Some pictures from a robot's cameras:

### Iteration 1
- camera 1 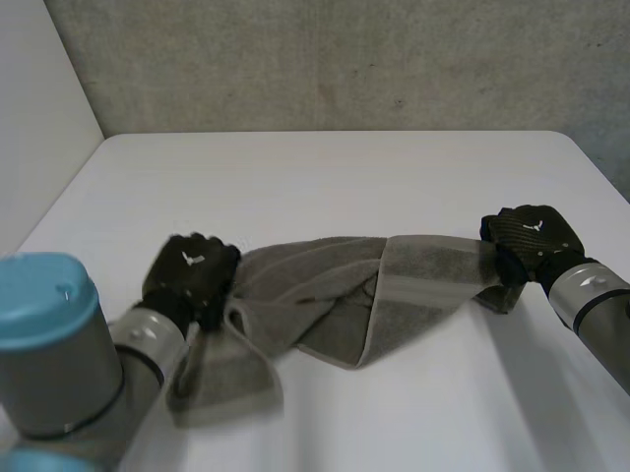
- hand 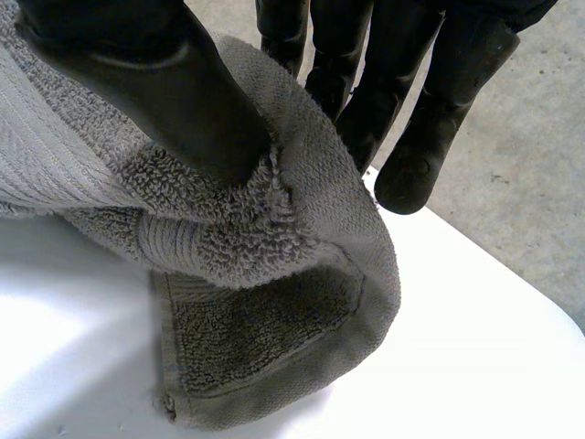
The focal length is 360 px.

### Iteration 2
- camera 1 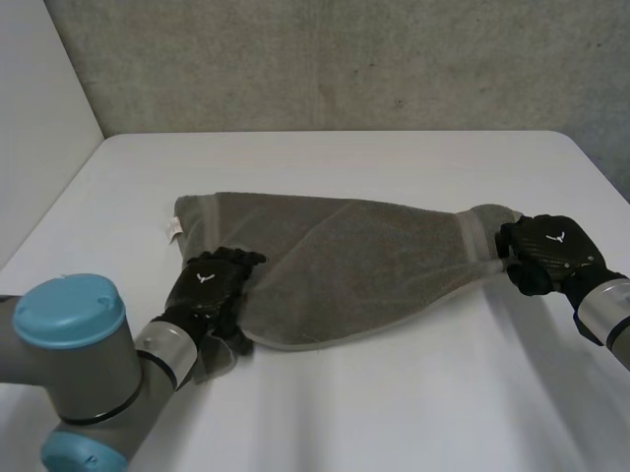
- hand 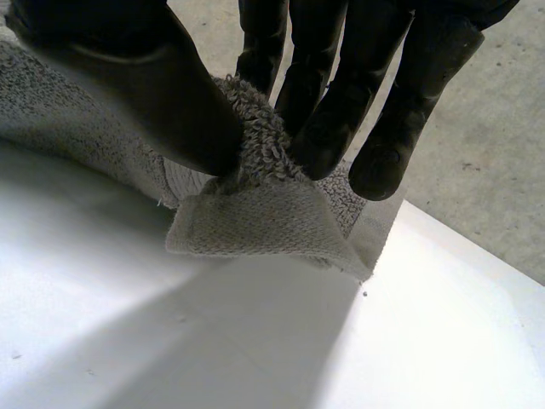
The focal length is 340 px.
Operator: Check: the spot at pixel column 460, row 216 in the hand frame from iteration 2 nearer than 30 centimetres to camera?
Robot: no
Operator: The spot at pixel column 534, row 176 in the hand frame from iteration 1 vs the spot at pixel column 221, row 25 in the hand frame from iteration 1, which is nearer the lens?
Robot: The spot at pixel column 534, row 176 in the hand frame from iteration 1.
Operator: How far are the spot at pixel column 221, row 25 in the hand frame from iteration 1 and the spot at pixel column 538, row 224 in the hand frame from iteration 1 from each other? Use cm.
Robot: Roughly 69.2 centimetres.
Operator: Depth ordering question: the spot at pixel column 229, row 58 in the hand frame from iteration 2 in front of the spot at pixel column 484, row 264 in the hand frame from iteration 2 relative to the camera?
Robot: no
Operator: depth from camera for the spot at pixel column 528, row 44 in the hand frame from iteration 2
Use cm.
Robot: Depth: 50.8 centimetres.
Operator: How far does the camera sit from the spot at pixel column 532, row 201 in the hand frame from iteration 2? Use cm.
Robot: I'd say 54.3 centimetres.
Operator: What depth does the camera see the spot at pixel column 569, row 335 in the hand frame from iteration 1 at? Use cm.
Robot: Maybe 49.5 centimetres.
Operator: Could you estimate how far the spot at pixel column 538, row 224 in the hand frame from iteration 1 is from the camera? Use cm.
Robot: About 57.7 centimetres.
